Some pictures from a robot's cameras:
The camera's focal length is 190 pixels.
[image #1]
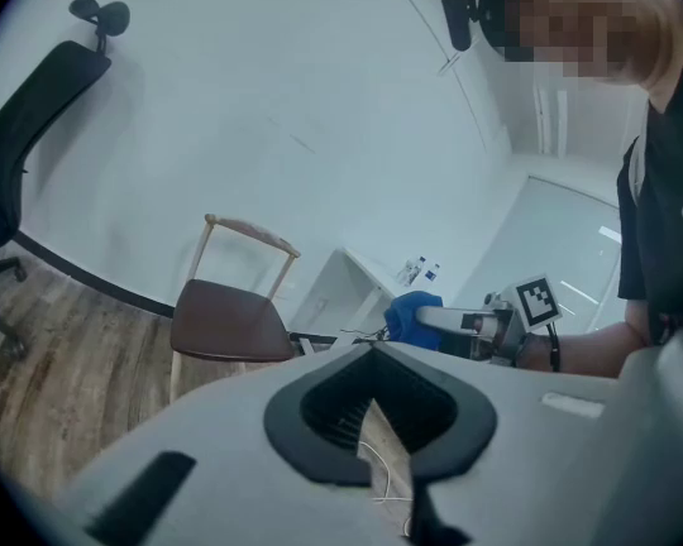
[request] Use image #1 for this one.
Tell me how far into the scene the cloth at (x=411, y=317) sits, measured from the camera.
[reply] Approximately 0.245 meters
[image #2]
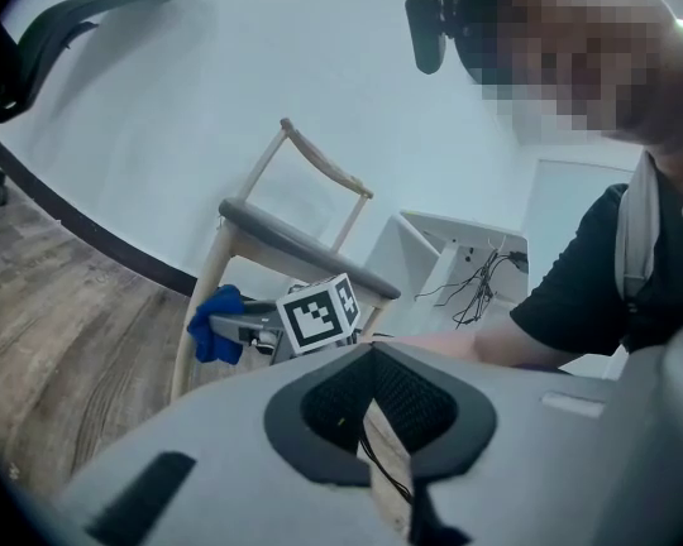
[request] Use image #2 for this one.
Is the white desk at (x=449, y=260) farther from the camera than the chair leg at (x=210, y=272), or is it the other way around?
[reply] The white desk
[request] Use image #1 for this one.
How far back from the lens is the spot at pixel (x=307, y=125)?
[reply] Approximately 0.681 meters
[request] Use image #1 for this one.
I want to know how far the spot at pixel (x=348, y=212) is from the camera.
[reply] Approximately 0.992 meters
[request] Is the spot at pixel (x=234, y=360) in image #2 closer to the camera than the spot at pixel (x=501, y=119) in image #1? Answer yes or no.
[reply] Yes
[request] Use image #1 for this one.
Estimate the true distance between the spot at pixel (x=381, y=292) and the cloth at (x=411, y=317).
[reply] Approximately 0.682 meters
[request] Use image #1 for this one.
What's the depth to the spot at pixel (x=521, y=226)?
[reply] Approximately 1.251 meters
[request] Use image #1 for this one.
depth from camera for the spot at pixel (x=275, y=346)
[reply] Approximately 0.639 meters
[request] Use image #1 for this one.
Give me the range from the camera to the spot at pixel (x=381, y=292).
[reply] Approximately 0.919 meters
